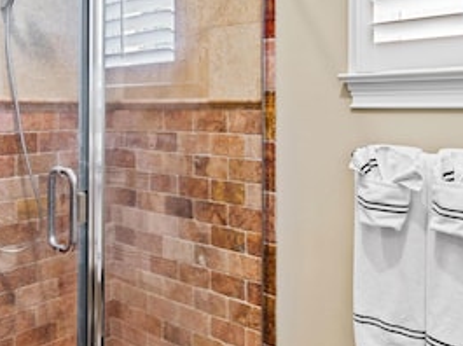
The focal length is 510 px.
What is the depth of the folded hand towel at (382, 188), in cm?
138.2
